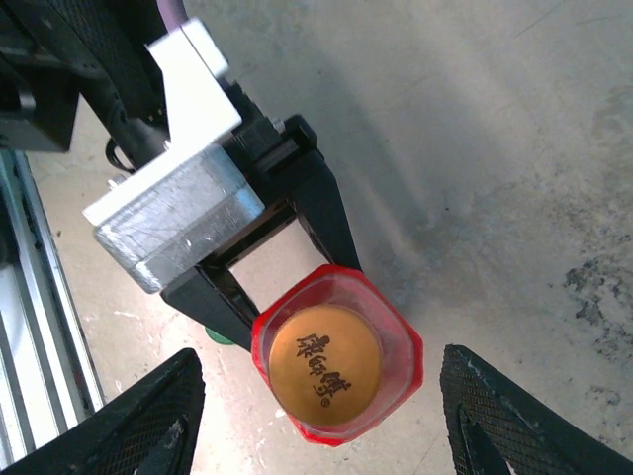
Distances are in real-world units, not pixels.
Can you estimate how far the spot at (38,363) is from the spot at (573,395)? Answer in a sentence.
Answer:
The real-world distance between the spot at (573,395) and the spot at (38,363) is approximately 17.1 inches.
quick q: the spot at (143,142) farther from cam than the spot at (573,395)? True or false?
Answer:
False.
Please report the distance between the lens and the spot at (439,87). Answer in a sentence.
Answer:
The range from the camera to the spot at (439,87) is 14.0 inches.
